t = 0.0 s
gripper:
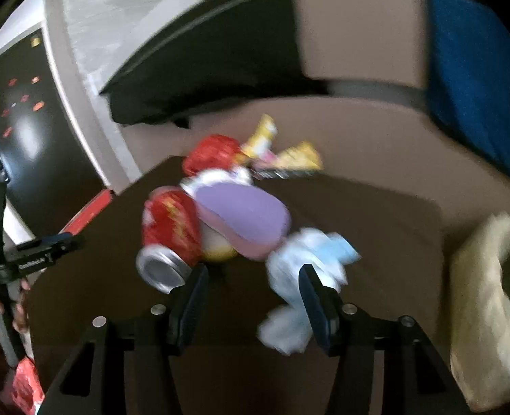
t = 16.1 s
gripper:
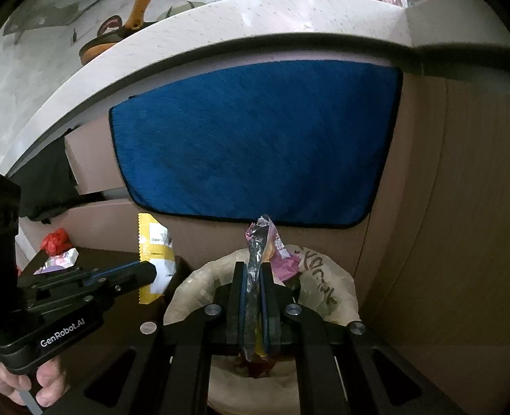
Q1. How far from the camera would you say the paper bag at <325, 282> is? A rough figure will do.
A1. 0.24 m.

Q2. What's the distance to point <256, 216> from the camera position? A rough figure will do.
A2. 0.28 m.

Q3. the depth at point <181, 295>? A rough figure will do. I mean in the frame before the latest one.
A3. 0.08 m.

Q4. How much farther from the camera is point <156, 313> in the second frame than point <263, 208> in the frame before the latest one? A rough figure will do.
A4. 0.04 m.

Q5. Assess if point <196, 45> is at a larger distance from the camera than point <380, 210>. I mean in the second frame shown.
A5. No.

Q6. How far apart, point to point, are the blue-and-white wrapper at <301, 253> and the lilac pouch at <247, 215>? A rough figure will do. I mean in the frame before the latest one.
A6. 0.07 m.

